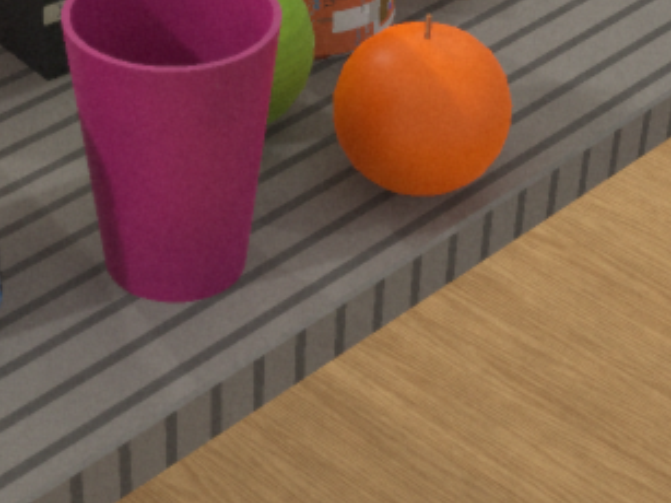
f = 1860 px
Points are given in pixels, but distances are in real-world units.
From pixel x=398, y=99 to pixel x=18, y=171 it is 170 millimetres.
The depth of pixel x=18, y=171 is 792 millimetres.
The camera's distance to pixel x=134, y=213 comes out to 697 millimetres.
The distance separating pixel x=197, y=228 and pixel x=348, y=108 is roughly 96 millimetres.
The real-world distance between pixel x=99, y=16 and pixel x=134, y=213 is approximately 76 millimetres.
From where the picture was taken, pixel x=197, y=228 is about 701 millimetres away.
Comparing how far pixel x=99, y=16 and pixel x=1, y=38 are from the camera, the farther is pixel x=1, y=38.
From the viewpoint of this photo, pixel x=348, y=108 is 759 millimetres away.
